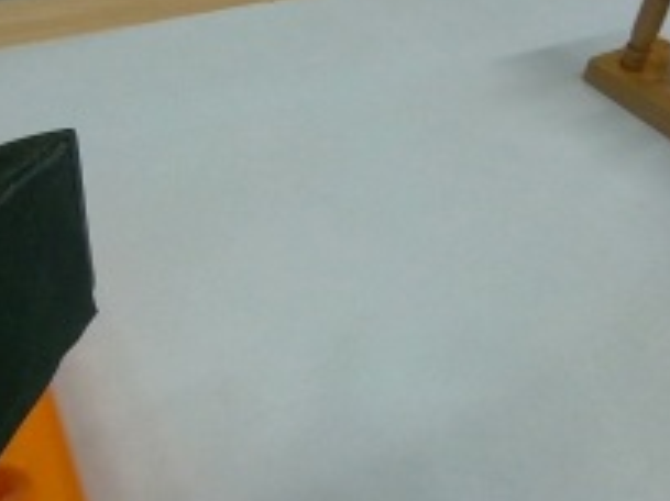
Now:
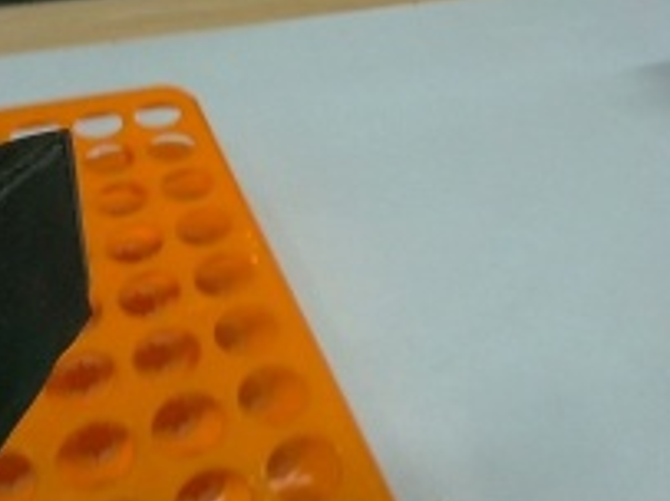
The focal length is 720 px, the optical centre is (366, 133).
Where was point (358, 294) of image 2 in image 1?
[171, 342]
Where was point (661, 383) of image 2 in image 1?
[507, 415]
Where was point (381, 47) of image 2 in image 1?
[230, 52]
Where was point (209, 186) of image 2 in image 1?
out of view
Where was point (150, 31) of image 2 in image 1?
out of view
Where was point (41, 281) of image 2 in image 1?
on the gripper
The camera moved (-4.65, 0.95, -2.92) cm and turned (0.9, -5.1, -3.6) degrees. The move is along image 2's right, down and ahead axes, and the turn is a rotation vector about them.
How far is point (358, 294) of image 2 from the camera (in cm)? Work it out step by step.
Match in image 1: (171, 342)
Lens distortion: small
With the camera's turn undone = (171, 342) rotated by (-0.9, 5.1, 3.6) degrees = (225, 339)
Parallax in x = 225 - 358 = -133 px
Pixels from centre = 225 - 366 = -141 px
Depth = (focal length * move right - pixels from centre * move ahead) / parallax = (720 * (-4.65) - (-141) * (-2.92)) / (-133) = (-3348 - 411.72) / (-133) = -3759.72 / (-133) = 28.3 cm
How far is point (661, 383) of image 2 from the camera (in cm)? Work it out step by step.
Match in image 1: (507, 415)
Lens distortion: small
With the camera's turn undone = (507, 415) rotated by (-0.9, 5.1, 3.6) degrees = (557, 445)
Parallax in x = 557 - 661 = -104 px
Pixels from centre = 557 - 366 = 191 px
Depth = (focal length * move right - pixels from centre * move ahead) / parallax = (720 * (-4.65) - 191 * (-2.92)) / (-104) = (-3348 - (-557.72)) / (-104) = -2790.28 / (-104) = 26.8 cm
